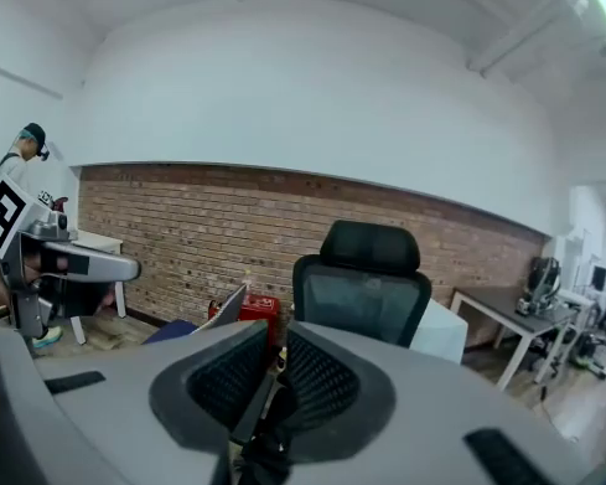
What's the depth to the chair? Tell me briefly. Write "not visible" for anything that's not in the picture.
Answer: The camera is 68 cm from the chair.
Give the depth of the spot at (221, 216) relative to the camera. Tell me briefly.
Answer: 121 cm or so.
Please verify whether the lens is less than 70 cm from the spot at (218, 218).
Answer: Nope
